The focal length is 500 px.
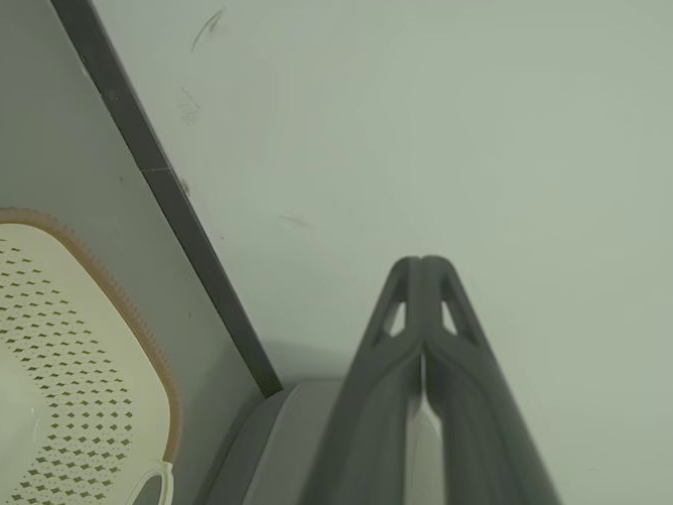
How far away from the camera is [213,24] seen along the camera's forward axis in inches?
18.06

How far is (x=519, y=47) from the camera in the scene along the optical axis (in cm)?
36.6

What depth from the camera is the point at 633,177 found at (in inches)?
15.01

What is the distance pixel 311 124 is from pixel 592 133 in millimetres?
257

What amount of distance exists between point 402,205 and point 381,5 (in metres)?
0.184

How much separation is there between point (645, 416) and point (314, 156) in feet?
1.585

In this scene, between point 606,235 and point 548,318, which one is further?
point 548,318

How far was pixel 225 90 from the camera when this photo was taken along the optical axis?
19.29 inches

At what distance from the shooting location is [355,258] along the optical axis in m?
0.545

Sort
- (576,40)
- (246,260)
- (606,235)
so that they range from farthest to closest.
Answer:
(246,260), (606,235), (576,40)

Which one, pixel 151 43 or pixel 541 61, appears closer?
pixel 541 61

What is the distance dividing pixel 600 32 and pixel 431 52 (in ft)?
0.448

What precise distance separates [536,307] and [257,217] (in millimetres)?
318

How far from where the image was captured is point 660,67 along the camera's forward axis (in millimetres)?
334

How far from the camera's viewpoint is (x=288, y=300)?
0.641 metres

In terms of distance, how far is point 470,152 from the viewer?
0.426 metres

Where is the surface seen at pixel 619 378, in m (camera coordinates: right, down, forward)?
(0.316, 0.145, 0.524)

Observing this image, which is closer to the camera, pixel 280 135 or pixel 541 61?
pixel 541 61

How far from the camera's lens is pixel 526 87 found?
380mm

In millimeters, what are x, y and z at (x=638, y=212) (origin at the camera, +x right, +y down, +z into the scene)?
(263, -33, 394)

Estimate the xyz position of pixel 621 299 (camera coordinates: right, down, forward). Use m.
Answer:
(0.281, 0.050, 0.457)

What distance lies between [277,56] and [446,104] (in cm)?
16.1

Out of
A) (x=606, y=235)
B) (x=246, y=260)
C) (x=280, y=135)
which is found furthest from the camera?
(x=246, y=260)
